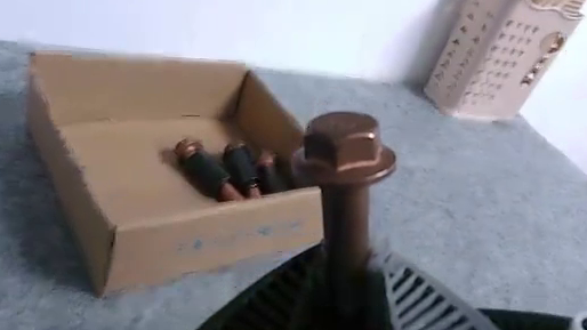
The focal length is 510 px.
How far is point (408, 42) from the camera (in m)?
0.627
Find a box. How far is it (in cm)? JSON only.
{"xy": [109, 118], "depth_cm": 36.9}
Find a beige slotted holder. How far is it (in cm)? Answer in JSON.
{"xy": [505, 41], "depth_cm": 59.3}
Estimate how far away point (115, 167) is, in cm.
33.9
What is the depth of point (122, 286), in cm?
26.6
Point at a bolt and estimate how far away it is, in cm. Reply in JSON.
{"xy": [343, 158], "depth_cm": 9.6}
